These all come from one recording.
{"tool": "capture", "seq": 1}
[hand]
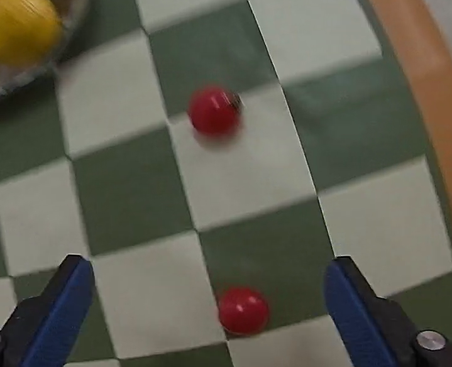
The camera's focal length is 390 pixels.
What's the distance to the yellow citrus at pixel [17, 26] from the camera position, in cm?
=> 22.5cm
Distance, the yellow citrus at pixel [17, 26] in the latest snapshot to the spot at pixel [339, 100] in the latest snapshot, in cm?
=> 22.7cm
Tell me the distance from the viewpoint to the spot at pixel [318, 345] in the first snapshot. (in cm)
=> 23.0cm
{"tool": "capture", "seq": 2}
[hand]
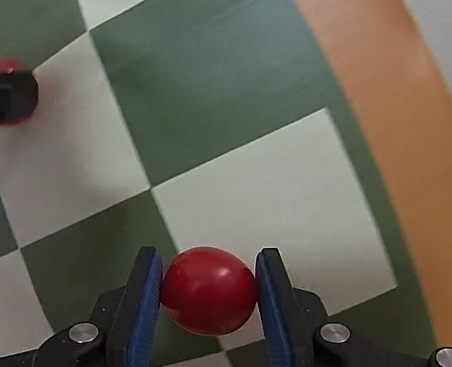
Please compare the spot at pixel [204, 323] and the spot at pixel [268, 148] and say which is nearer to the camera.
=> the spot at pixel [204, 323]
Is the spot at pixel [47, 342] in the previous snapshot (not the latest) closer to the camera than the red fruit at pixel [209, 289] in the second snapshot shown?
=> yes
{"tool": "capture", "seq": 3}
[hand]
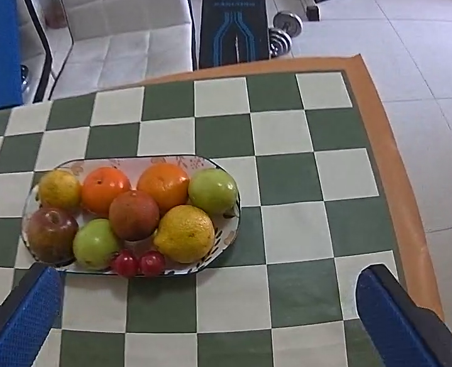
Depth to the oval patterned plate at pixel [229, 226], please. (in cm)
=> 43.6cm
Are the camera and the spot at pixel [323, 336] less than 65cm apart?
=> yes
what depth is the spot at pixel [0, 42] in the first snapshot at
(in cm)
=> 22.7cm
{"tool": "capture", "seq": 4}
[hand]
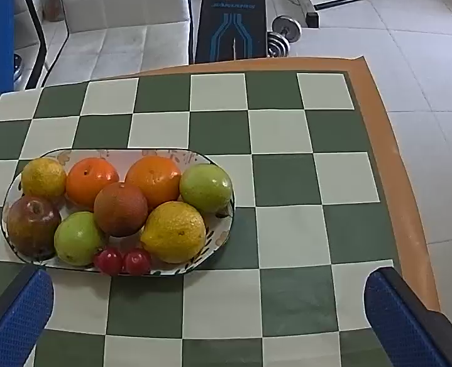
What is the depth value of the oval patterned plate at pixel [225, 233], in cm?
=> 40.0cm
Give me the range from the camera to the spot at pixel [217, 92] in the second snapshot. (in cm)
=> 14.7cm
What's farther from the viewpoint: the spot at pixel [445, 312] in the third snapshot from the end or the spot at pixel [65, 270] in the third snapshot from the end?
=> the spot at pixel [65, 270] in the third snapshot from the end
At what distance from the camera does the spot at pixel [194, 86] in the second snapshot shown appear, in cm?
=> 14.8cm
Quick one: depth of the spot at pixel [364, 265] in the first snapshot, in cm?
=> 23.0cm
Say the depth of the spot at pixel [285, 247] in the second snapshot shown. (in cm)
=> 14.6cm
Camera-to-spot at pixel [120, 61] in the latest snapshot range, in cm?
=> 102.9cm
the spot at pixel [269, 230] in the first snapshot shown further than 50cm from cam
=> no
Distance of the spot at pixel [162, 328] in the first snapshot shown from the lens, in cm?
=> 24.8cm
